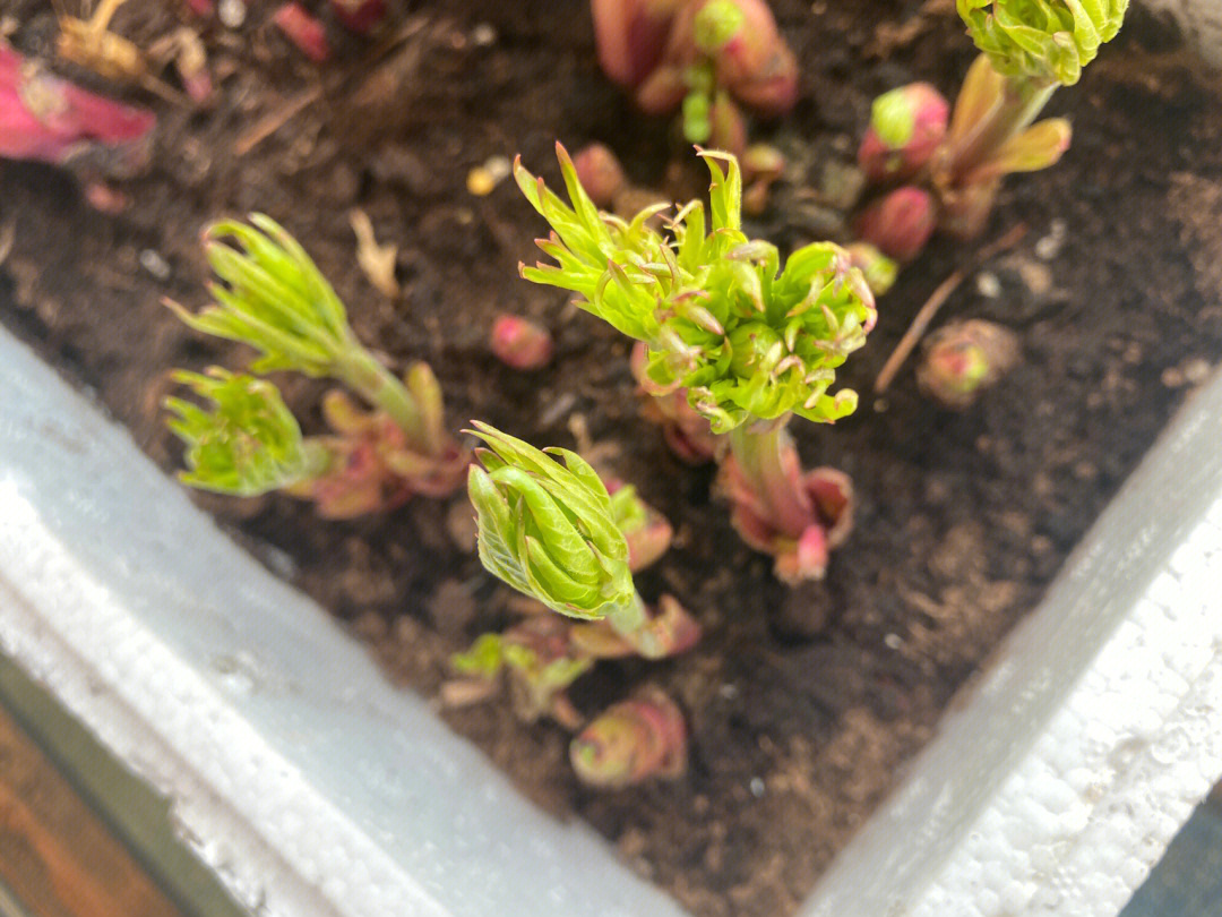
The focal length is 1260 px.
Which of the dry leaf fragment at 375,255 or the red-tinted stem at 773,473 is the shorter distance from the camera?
The red-tinted stem, by the look of it.
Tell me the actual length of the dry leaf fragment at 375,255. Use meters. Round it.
It's about 0.02 meters long.
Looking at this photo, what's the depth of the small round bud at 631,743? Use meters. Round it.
Around 0.25 meters.
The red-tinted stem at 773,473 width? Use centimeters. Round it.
It's about 1 centimeter across.
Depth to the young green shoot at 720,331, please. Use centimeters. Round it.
I'd estimate 16 centimeters.
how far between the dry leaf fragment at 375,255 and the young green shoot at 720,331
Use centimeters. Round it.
They're about 14 centimeters apart.
